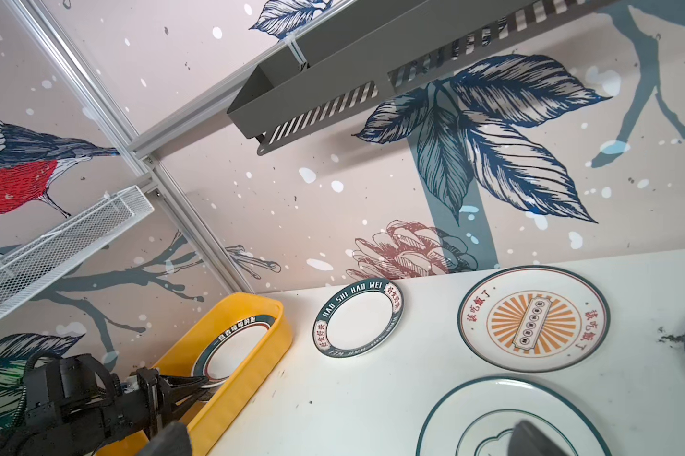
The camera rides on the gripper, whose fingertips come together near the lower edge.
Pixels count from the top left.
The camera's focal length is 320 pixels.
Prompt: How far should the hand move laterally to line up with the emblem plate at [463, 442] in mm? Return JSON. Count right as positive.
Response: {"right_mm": 131}

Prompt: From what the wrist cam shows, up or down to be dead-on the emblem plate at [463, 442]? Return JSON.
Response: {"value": "down"}

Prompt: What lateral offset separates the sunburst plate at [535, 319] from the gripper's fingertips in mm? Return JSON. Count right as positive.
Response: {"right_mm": 256}

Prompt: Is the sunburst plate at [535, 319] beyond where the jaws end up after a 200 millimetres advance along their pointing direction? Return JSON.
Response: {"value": true}

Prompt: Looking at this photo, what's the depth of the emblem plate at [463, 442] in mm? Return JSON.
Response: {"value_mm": 363}

